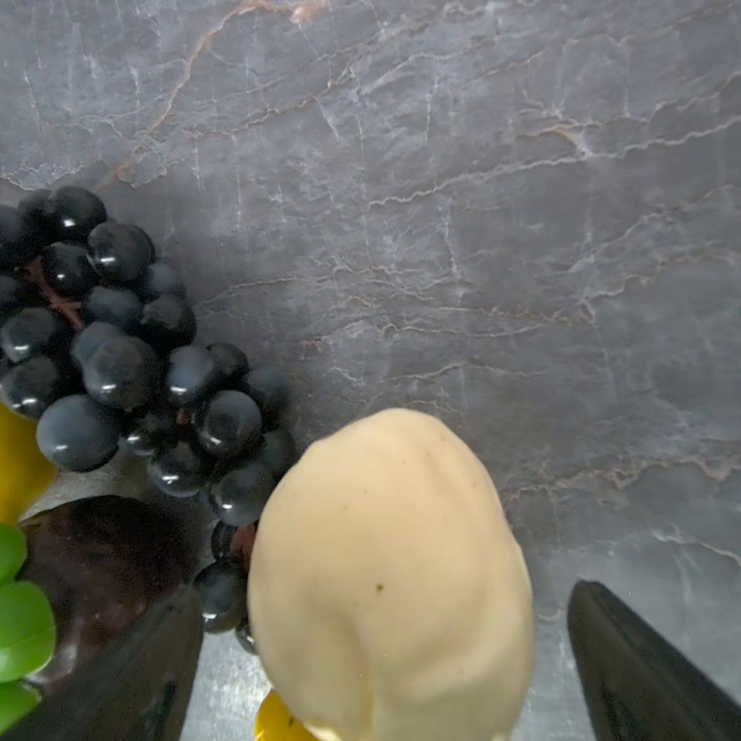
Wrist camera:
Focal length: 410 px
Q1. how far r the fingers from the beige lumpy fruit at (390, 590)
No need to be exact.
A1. Distance is 2 centimeters.

